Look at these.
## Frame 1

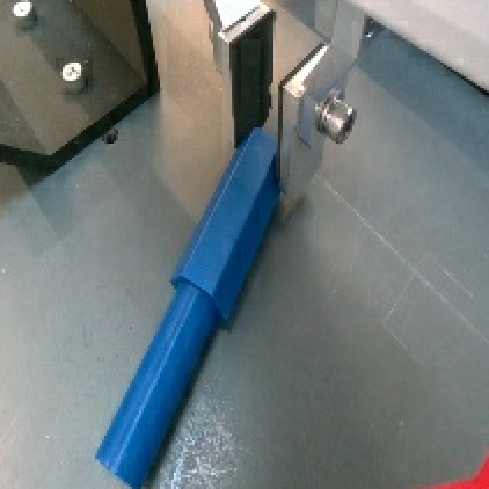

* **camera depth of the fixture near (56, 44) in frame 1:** 0.18 metres
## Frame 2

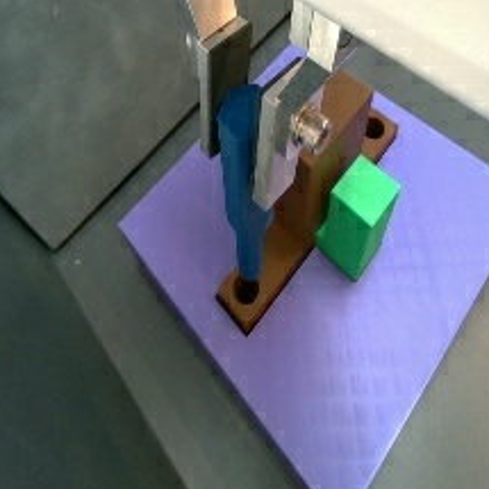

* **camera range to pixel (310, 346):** 0.24 metres
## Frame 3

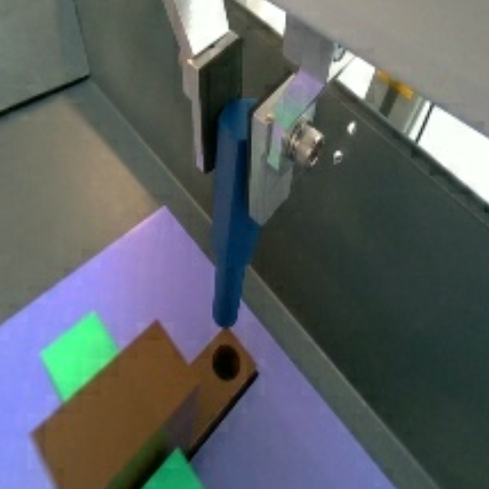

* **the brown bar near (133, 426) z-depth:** 0.14 metres
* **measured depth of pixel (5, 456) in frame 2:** 0.16 metres
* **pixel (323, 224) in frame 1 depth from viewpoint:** 0.15 metres
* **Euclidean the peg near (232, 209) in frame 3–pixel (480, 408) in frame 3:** 0.22 metres
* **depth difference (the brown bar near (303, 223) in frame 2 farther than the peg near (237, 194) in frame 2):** 0.09 metres
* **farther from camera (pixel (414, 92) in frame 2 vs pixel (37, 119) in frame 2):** Pixel (414, 92) in frame 2
